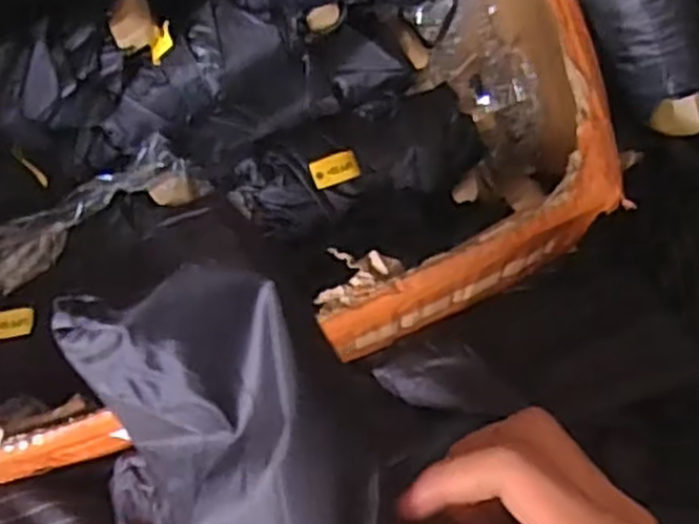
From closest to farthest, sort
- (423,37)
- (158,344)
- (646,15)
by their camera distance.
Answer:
1. (158,344)
2. (646,15)
3. (423,37)

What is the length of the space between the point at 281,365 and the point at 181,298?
3.5cm

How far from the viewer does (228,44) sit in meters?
0.501

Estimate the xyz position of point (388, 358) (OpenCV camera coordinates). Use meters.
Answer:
(0.021, 0.053, 0.446)

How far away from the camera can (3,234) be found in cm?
50.9

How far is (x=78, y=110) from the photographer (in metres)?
0.491

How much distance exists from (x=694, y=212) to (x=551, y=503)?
27.3cm

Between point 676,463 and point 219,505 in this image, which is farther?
point 676,463

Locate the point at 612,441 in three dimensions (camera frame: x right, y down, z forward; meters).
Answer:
(0.135, 0.092, 0.417)

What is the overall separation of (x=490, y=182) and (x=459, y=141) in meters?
0.050

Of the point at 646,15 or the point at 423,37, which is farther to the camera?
the point at 423,37

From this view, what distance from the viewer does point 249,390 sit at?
0.788ft

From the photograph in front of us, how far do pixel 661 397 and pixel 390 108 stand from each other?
0.237m

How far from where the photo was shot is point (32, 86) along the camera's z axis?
473 mm

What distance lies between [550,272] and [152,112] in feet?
0.858

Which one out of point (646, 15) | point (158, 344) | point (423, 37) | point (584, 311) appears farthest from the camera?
point (423, 37)

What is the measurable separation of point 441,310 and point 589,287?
0.088 m

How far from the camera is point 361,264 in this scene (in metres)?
0.392

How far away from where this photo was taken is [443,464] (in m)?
0.268

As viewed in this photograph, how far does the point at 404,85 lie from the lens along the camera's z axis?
54.5 centimetres

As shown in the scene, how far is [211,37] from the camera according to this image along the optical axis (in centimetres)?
50.1

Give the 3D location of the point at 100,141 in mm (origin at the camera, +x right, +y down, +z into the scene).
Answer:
(-159, -77, 525)

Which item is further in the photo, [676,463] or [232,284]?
[676,463]
